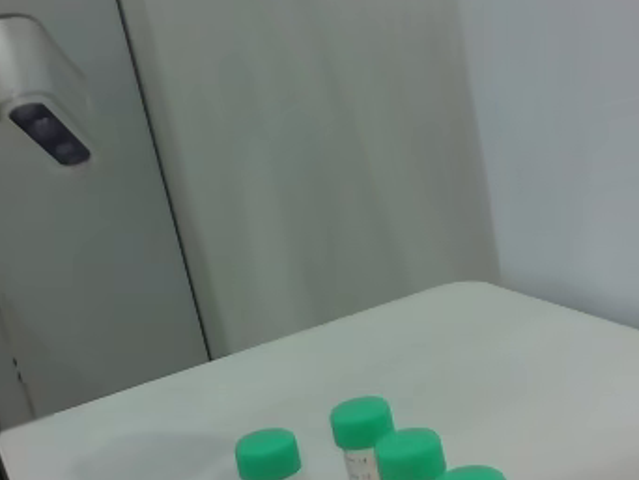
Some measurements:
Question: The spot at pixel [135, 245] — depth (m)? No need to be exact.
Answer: It's about 2.0 m away.

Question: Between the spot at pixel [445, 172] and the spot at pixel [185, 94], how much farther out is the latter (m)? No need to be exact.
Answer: By about 0.5 m.

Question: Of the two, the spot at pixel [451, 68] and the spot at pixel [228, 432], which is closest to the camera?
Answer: The spot at pixel [228, 432] sits closer.

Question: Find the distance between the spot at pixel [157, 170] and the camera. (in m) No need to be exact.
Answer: Close to 2.0 m.

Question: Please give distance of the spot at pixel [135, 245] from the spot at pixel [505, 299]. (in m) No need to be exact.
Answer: Straight line: 1.2 m.

